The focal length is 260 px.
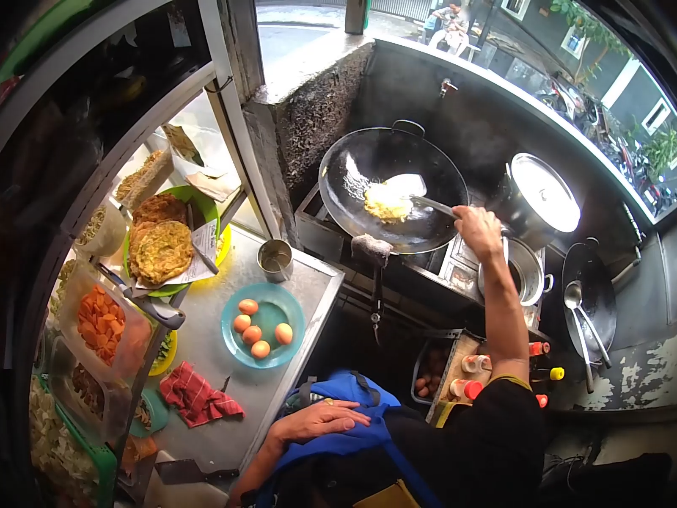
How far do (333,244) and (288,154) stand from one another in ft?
1.069

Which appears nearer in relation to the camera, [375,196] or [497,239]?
[497,239]

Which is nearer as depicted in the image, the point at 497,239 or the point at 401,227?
the point at 497,239

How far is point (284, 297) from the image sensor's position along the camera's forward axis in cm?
66.1

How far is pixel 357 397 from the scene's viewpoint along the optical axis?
49.7cm

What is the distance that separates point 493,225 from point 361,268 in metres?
0.565

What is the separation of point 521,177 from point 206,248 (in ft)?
2.907

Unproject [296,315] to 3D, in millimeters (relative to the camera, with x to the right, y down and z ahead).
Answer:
(-106, 155, 643)

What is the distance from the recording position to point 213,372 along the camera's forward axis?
598 mm

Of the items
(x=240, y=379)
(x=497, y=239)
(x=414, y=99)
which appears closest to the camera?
(x=497, y=239)

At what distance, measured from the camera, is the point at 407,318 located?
1417 millimetres

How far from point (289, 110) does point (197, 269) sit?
1.387ft

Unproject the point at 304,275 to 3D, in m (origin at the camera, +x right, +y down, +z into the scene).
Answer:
(-0.094, 0.059, 0.713)

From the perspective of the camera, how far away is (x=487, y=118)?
66.2 cm

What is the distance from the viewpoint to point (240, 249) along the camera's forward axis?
723mm

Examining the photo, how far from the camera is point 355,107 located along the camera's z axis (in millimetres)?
891

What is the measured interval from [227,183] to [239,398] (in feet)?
1.759

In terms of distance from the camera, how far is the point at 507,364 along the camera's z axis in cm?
32.2

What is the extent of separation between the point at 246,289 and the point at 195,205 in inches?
12.32

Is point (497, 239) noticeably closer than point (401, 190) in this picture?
Yes

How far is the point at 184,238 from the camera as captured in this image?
399 mm

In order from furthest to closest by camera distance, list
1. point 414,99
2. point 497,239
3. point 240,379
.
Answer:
point 414,99, point 240,379, point 497,239

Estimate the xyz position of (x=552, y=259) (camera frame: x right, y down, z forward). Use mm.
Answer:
(884, 13, 808)
